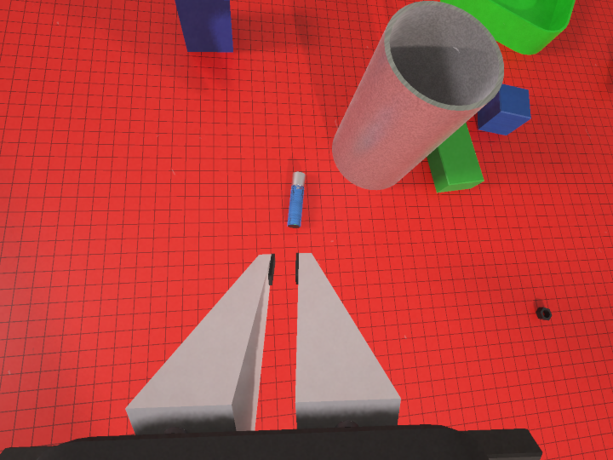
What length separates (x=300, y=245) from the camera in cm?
24.9

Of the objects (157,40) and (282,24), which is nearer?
(157,40)

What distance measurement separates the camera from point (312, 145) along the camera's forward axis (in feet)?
0.892

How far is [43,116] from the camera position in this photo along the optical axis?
0.790 feet

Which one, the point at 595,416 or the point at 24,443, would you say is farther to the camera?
the point at 595,416

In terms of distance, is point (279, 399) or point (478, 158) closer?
point (279, 399)

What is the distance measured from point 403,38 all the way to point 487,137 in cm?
15.7

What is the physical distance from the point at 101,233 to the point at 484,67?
10.67 inches

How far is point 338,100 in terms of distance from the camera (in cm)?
28.7

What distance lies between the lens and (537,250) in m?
0.284

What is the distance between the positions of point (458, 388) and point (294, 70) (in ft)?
0.970

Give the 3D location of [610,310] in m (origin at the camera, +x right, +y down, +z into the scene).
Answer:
(0.267, 0.071, 0.281)

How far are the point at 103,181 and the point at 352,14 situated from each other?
274 mm

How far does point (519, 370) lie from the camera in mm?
254

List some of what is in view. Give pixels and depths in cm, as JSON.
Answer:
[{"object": "mug", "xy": [401, 114], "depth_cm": 17.7}, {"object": "nut", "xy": [546, 313], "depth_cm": 26.8}, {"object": "block", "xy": [455, 163], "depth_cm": 26.9}, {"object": "battery", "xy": [296, 200], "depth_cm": 24.7}]

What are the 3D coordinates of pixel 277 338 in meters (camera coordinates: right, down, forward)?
(-0.021, 0.078, 0.230)

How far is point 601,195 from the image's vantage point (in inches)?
12.22

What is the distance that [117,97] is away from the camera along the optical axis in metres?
0.254
